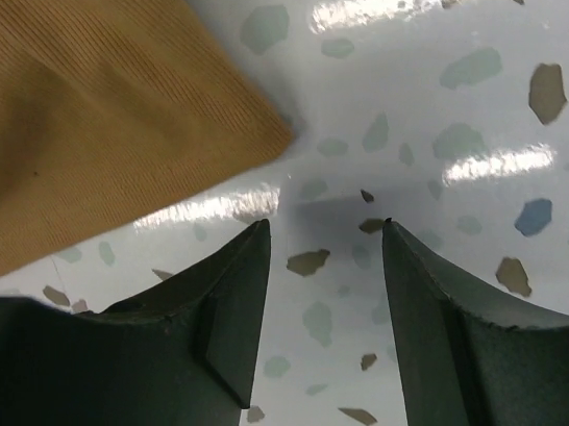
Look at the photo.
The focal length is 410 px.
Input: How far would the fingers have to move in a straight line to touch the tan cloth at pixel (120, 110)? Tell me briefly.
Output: Right now, the tan cloth at pixel (120, 110) is 88 mm from the gripper tips.
